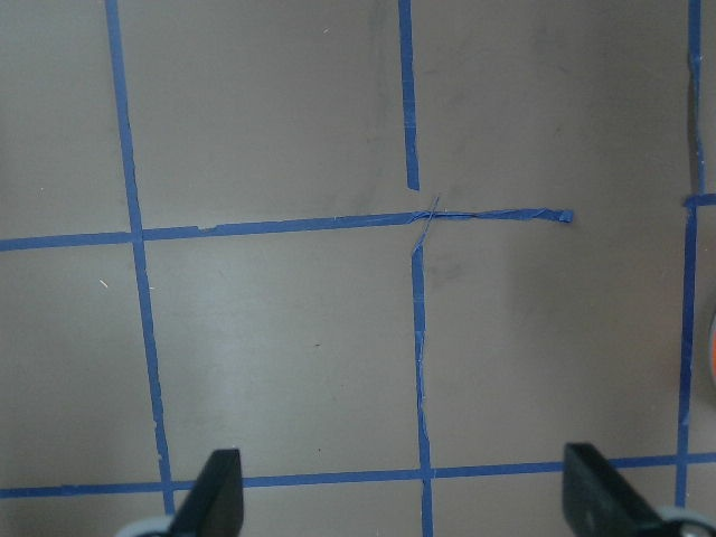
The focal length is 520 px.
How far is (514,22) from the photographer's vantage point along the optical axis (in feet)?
1.407

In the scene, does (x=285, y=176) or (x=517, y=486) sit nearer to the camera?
(x=285, y=176)

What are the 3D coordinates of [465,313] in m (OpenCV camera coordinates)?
(0.091, 0.044, 0.467)

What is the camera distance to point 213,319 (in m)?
0.472

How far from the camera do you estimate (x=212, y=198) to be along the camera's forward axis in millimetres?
455

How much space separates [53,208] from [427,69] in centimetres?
35.0

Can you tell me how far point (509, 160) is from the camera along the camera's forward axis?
44.6 cm

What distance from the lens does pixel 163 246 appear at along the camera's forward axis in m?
0.462

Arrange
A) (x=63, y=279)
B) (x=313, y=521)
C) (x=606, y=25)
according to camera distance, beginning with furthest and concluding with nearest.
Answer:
(x=313, y=521)
(x=63, y=279)
(x=606, y=25)

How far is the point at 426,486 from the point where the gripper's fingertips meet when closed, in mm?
370

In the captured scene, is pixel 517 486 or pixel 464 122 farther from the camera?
pixel 517 486

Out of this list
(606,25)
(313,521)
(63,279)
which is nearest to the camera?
(606,25)

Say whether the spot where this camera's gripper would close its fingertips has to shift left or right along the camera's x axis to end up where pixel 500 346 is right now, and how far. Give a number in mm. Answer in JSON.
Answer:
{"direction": "right", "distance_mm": 113}

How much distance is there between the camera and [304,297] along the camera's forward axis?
0.468 metres

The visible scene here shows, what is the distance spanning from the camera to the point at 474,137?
444mm

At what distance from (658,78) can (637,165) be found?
0.073 metres

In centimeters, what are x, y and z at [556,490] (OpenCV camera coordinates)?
(18.3, 21.5, 49.2)

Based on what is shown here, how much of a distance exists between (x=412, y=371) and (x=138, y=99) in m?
0.340

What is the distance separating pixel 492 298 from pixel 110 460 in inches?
15.52

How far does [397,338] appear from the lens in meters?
0.472

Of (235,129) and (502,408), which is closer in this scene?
(235,129)

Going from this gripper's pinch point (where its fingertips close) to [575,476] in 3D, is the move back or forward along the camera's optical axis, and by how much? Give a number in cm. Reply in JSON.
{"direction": "back", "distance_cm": 2.4}

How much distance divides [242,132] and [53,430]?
1.102 feet

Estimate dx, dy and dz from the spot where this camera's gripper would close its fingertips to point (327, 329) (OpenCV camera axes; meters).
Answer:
(-0.045, -0.001, 0.312)

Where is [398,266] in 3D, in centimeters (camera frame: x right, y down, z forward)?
(3.0, 0.2, 46.2)

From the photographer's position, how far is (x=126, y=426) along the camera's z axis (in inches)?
19.28

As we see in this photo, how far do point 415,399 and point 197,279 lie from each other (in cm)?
22.8
